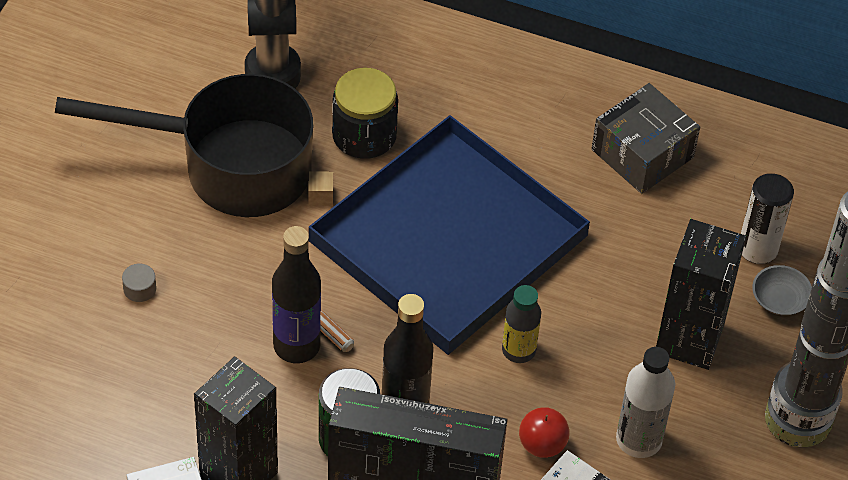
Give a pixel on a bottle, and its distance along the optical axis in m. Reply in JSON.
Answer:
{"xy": [646, 405], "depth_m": 2.851}

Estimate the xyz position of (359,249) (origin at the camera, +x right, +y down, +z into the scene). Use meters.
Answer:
(-0.084, 0.012, 3.115)

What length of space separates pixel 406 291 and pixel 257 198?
0.23 m

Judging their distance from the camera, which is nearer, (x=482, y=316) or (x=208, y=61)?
(x=482, y=316)

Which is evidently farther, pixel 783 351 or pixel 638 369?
pixel 783 351

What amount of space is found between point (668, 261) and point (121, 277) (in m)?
0.71

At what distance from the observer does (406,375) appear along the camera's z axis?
2858 millimetres

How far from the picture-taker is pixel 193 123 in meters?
3.16

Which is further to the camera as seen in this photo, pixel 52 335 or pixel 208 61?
pixel 208 61

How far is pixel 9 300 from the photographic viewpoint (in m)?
3.05

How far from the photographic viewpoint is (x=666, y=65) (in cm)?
444.5

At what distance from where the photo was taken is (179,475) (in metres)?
2.87

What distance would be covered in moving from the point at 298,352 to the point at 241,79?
1.333 ft

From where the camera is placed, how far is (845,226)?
263.1 cm

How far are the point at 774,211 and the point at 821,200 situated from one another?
187mm

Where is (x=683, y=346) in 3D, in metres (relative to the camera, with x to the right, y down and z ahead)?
(0.328, 0.135, 3.007)

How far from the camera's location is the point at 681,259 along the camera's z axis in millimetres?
2889

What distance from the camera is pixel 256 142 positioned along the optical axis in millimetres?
3213
